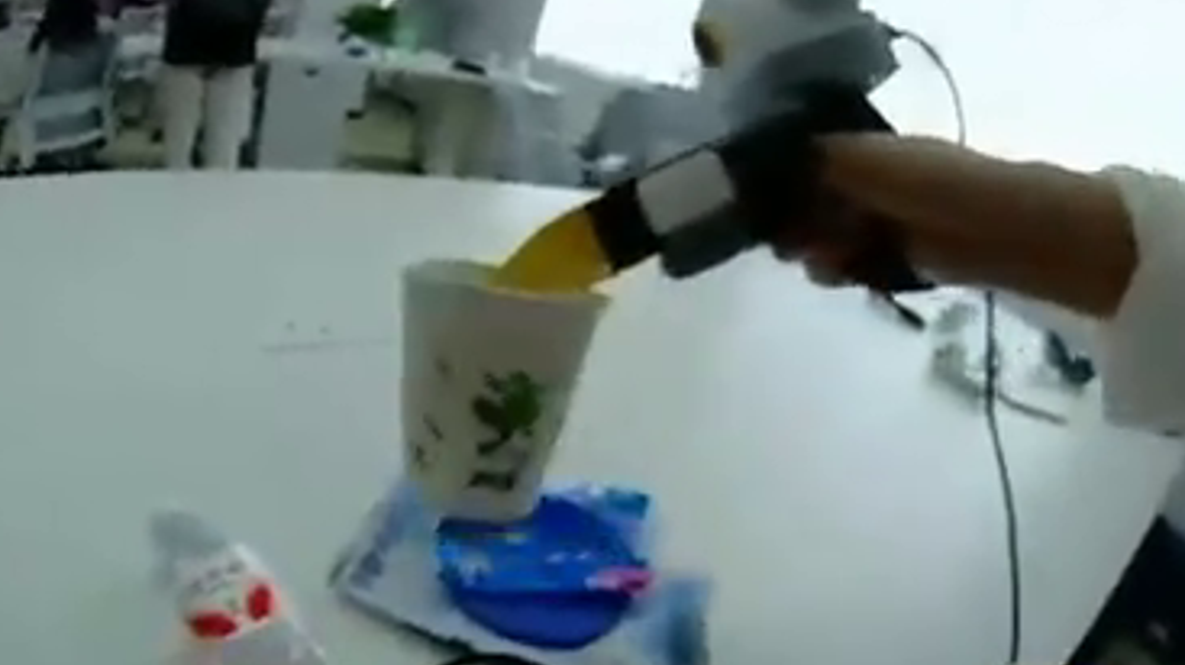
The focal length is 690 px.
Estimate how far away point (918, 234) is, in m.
0.248
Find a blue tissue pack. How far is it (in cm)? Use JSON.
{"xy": [556, 589], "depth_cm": 38.5}
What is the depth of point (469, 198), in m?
1.129
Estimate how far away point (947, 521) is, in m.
0.615
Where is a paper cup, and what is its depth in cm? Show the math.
Location: (492, 359)
Endpoints: (405, 375), (565, 416)
Span in the image = sqrt((565 - 405)**2 + (416 - 375)**2) = 165 px
True span ~ 5.7 cm
Distance = focal length * true span / span in the image = 690 * 5.7 / 165 = 23.8 cm
